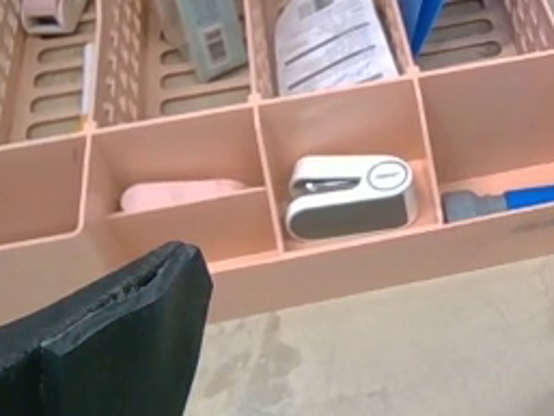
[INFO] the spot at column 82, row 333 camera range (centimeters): 11
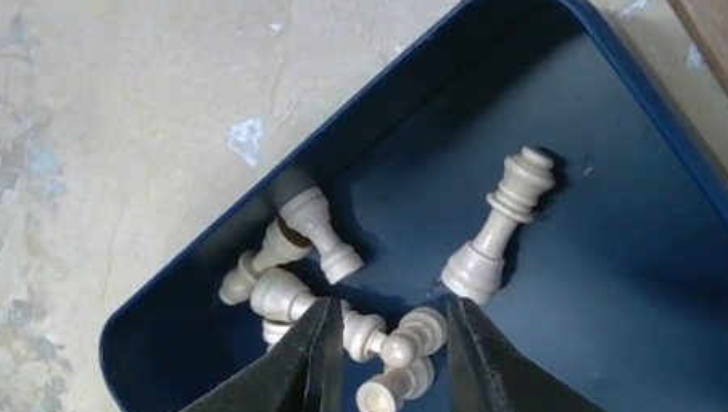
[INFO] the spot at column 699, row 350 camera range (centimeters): 19
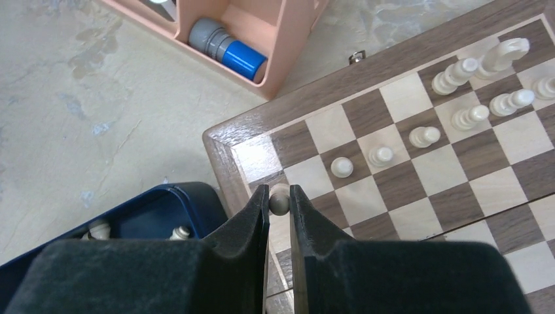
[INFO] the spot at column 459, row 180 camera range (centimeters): 21
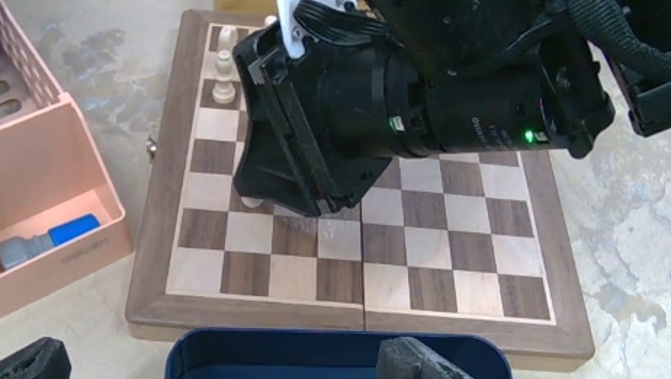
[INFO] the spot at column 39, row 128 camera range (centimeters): 36
